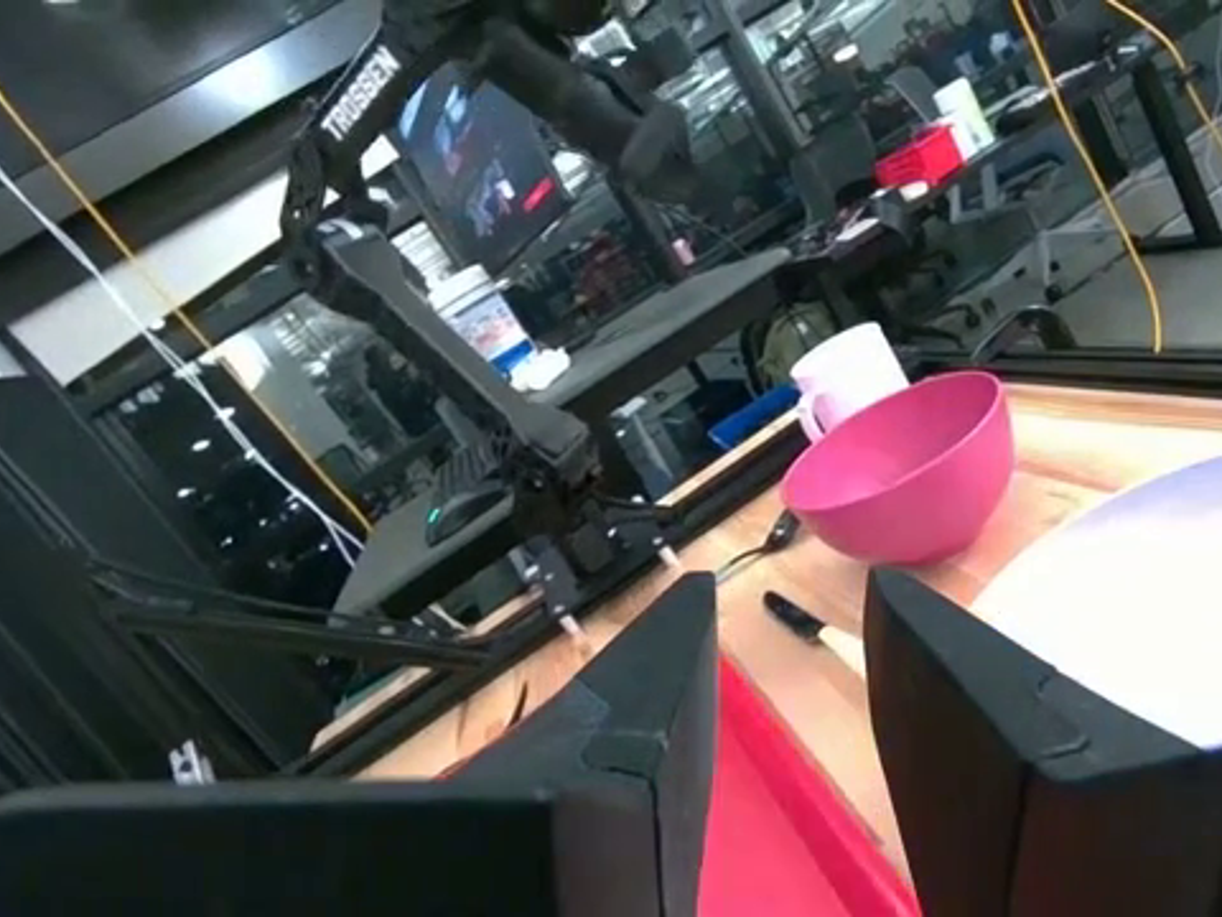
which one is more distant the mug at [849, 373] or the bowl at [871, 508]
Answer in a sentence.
Checking the mug at [849, 373] against the bowl at [871, 508], the farther from the camera turns out to be the mug.
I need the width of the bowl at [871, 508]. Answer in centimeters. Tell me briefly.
Width-wise, the bowl at [871, 508] comes in at 12.8 cm.
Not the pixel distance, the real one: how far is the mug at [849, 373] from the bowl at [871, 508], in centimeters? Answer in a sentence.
The bowl at [871, 508] lies at a distance from the mug at [849, 373] of about 23.2 cm.
